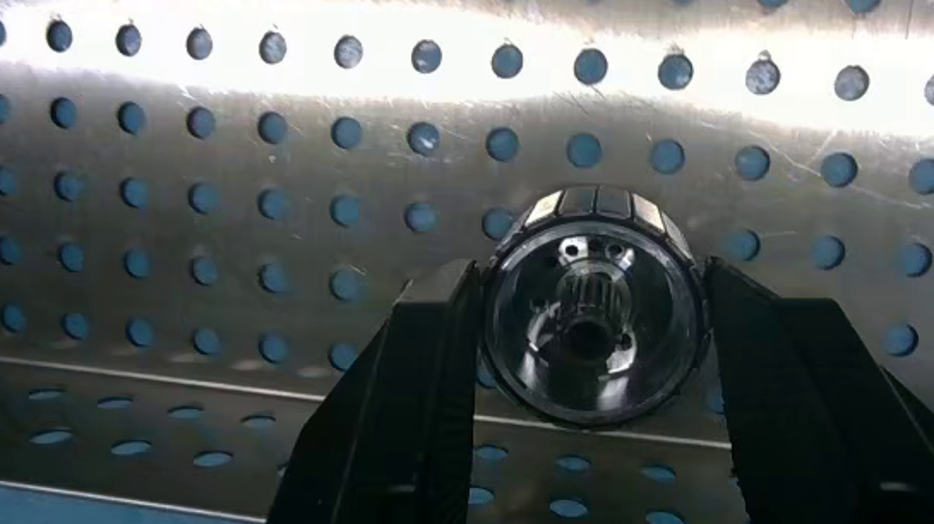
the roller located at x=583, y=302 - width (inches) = 1.3
